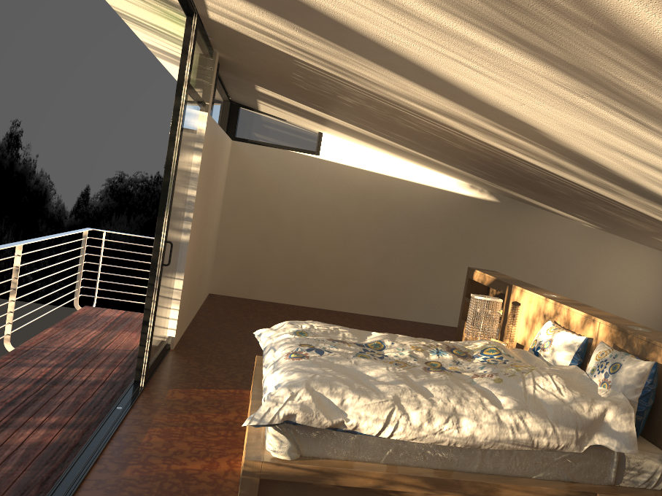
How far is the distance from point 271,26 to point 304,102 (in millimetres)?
2511

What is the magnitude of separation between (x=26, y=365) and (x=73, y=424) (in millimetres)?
1104

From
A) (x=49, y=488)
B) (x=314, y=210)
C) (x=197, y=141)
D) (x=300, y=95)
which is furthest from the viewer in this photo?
(x=314, y=210)

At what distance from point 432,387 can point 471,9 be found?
5.86 ft

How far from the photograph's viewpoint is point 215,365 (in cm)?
519

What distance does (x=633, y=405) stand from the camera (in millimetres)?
3211

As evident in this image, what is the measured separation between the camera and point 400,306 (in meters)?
8.66

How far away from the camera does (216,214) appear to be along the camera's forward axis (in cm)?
765

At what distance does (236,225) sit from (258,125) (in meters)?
1.31

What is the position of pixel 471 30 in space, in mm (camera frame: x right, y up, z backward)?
(611, 944, -2756)

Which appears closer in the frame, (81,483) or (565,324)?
(81,483)

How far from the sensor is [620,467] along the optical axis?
3.11 m

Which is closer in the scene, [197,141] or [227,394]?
[227,394]

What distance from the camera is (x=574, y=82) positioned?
2.96 metres

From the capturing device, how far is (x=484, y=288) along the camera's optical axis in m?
6.83

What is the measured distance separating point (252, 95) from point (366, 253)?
8.49ft

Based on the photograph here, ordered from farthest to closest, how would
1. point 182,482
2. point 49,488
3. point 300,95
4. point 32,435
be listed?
point 300,95, point 32,435, point 182,482, point 49,488

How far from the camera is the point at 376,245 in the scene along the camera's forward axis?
8.56 meters

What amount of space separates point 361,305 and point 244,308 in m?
1.65

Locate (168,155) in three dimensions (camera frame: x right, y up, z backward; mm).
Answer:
(-1072, 619, -4388)

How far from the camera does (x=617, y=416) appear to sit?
3094mm

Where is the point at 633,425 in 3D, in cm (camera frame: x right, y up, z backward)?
(148, -87, -305)

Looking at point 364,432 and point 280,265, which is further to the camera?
point 280,265
